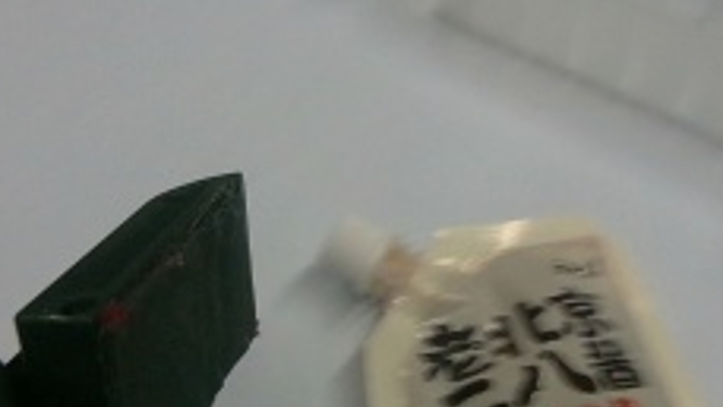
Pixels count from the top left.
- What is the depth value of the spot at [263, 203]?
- 24.9 centimeters
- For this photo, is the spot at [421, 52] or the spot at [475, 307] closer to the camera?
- the spot at [475, 307]
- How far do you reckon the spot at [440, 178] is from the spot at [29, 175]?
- 14.7 centimeters
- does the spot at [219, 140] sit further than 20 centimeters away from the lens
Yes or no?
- yes
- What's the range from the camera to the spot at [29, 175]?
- 26.0 centimeters
